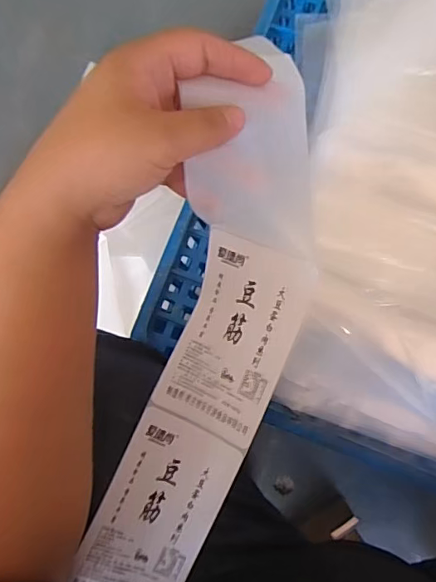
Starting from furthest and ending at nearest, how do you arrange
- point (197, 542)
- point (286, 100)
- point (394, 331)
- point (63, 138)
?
point (394, 331)
point (197, 542)
point (286, 100)
point (63, 138)

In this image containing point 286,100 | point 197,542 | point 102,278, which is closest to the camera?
point 286,100

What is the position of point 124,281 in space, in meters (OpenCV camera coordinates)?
(-0.120, -0.010, 0.643)

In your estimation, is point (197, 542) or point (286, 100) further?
point (197, 542)

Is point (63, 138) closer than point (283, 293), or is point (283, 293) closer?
point (63, 138)

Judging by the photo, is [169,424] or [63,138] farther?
[169,424]

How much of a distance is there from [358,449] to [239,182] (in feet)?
0.809

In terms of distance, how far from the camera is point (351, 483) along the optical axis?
630 mm

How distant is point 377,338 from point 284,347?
0.110 m

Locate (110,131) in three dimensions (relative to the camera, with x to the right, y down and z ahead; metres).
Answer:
(-0.045, -0.067, 0.217)

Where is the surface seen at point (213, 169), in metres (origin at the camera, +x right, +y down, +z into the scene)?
(-0.001, -0.064, 0.266)

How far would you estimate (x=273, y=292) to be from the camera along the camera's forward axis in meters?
0.299

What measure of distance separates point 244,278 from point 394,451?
19.7 cm

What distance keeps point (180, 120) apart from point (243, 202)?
6.4 centimetres

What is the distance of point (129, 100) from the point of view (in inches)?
8.96

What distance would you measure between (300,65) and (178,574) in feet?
1.388

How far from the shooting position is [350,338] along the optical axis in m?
0.376

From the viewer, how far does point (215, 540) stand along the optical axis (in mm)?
338

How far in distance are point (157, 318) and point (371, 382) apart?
7.60 inches

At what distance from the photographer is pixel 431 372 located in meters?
0.353

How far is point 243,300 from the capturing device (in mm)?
311

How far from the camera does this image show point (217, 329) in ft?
1.055

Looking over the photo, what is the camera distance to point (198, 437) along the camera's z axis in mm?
317
